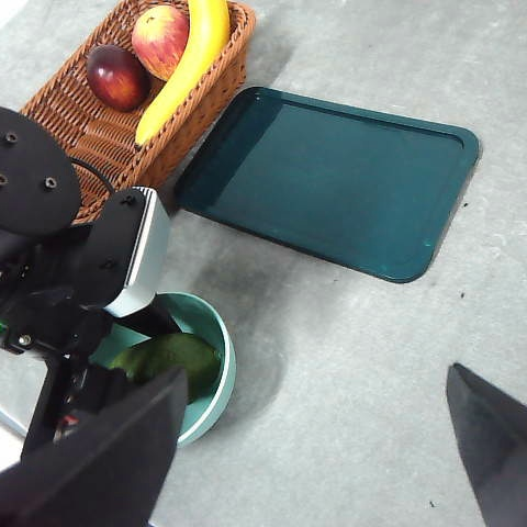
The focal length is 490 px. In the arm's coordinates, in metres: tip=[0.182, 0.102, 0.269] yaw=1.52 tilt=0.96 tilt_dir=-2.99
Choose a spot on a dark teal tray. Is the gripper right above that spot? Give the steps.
Dark teal tray: pixel (329, 182)
Where the gripper would land: (418, 501)
Gap right in the picture ≈ -0.054 m
Gap up in the picture ≈ 0.269 m
Picture right, in the arm's axes = (cos(yaw), sin(yaw)) = (cos(1.52), sin(1.52)) = (0.051, 0.999)
Picture up, in the arm's axes = (-sin(yaw), cos(yaw)) = (-0.999, 0.051)
Move = gap right × picture right + gap up × picture up = -0.054 × (0.051, 0.999) + 0.269 × (-0.999, 0.051) = (-0.271, -0.040) m
Target = tip + move = (0.182, 0.102) + (-0.271, -0.040) = (-0.089, 0.062) m
Length of the move = √((-0.271)² + (-0.040)²) = 0.274 m
Lined up (within 0.02 m)? 0.274 ≥ 0.02, so no
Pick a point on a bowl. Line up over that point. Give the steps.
Bowl: pixel (223, 380)
Where the gripper would land: (418, 501)
Gap right in the picture ≈ -0.119 m
Gap up in the picture ≈ 0.069 m
Picture right, in the arm's axes = (cos(yaw), sin(yaw)) = (cos(1.52), sin(1.52)) = (0.051, 0.999)
Picture up, in the arm's axes = (-sin(yaw), cos(yaw)) = (-0.999, 0.051)
Move = gap right × picture right + gap up × picture up = -0.119 × (0.051, 0.999) + 0.069 × (-0.999, 0.051) = (-0.075, -0.115) m
Target = tip + move = (0.182, 0.102) + (-0.075, -0.115) = (0.107, -0.013) m
Length of the move = √((-0.075)² + (-0.115)²) = 0.137 m
Lined up before moving (within 0.02 m)? 0.137 ≥ 0.02, so no
